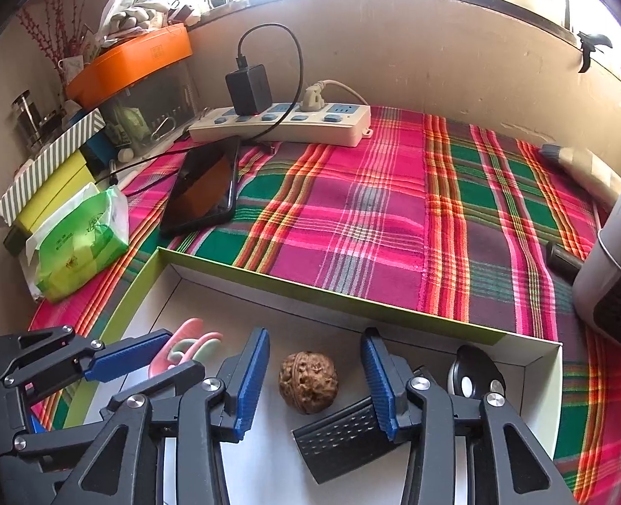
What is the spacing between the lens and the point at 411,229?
0.582ft

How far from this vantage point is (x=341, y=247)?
173mm

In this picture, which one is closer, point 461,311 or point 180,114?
point 461,311

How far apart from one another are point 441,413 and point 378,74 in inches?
16.75

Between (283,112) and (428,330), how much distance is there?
297mm

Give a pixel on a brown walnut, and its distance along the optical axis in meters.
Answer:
(308, 382), 0.101 meters

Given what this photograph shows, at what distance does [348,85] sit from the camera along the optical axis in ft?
1.175

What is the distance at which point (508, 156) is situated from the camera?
0.240m

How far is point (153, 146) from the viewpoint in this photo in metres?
0.384

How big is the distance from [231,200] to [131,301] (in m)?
0.119

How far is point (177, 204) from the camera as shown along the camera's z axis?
0.226 meters

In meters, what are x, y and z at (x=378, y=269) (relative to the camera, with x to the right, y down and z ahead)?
(0.043, 0.010, 0.160)

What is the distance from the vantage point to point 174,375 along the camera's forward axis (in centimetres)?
9.9

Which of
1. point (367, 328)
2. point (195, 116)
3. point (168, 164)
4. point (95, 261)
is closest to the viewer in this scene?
point (367, 328)

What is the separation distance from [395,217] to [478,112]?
300 millimetres

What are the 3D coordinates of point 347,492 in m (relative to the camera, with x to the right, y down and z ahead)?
(0.017, 0.111, 0.082)

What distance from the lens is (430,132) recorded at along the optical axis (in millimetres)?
278

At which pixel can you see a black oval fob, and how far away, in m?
(475, 375), 0.090 m

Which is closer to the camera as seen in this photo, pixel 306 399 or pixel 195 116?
pixel 306 399
